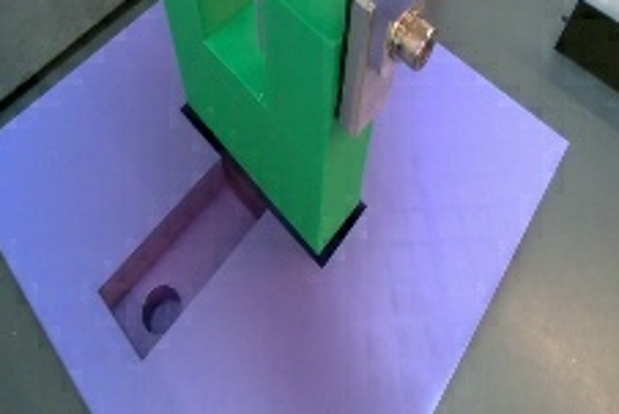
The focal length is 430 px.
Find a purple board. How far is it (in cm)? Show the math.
Location: (447, 267)
Endpoints: (4, 129), (457, 356)
Size in the image = sqrt((457 - 4)^2 + (356 - 129)^2) = 507 px
True size ≈ 24.1 cm
Distance = focal length * true size / size in the image = 430 * 24.1 / 507 = 20.4 cm
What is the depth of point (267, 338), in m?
0.18
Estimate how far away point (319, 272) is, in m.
0.20
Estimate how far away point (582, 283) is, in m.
0.25
